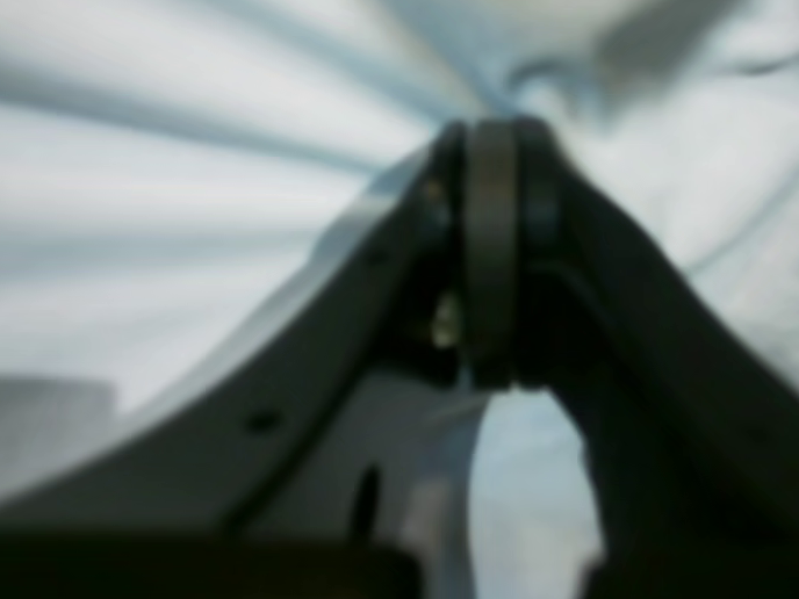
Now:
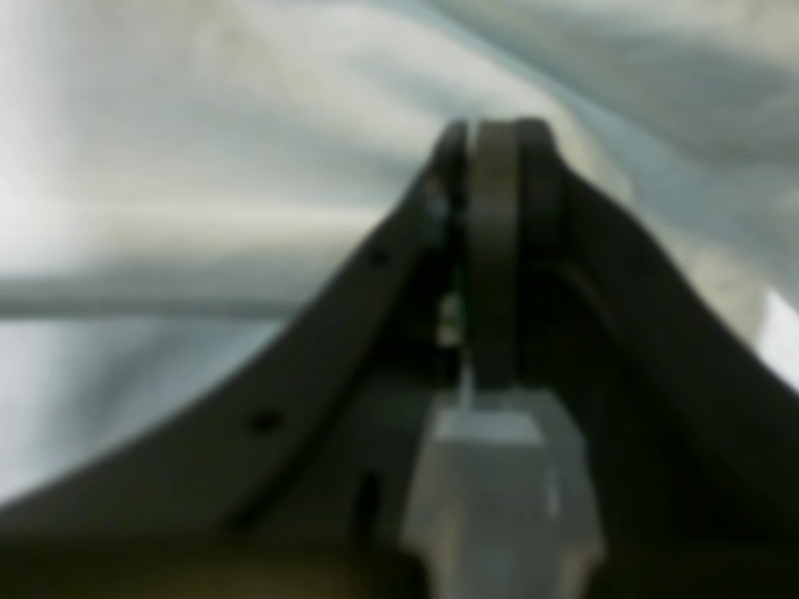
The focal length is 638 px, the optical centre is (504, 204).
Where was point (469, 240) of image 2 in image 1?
on the gripper
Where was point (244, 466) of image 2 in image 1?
on the gripper
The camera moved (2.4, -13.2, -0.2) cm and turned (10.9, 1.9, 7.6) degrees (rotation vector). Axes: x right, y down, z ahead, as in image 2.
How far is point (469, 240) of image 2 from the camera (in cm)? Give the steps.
In image 1: it moves with the camera, so can't triangulate
Estimated depth ≈ 9.2 cm
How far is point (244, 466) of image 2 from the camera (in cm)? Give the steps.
In image 1: it moves with the camera, so can't triangulate
Estimated depth ≈ 5.2 cm
